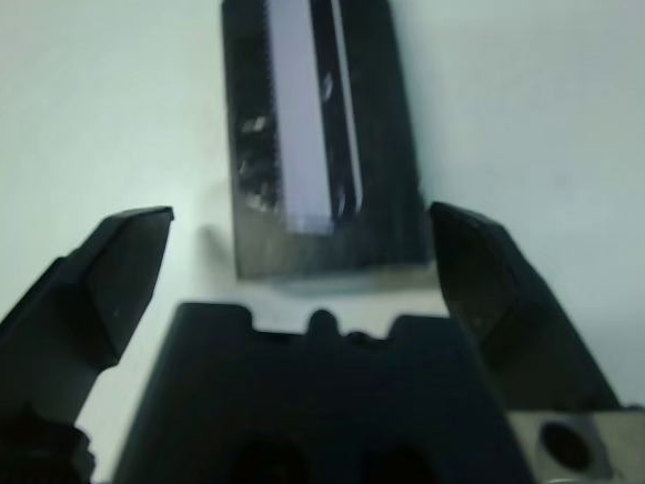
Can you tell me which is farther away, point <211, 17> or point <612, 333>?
Point <211, 17>.

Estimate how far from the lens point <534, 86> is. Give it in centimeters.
About 12.9cm.

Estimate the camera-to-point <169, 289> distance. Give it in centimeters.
About 12.5cm.

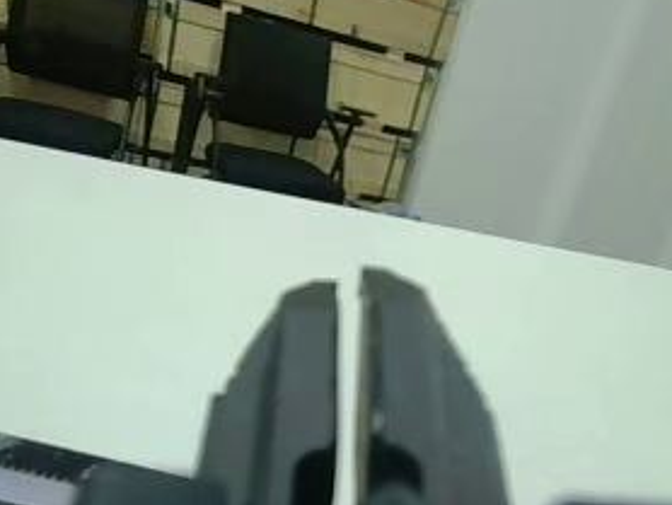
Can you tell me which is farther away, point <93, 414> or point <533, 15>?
Point <533, 15>.

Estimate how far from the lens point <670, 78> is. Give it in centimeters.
About 286.6cm.

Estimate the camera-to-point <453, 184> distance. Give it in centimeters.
About 303.5cm.

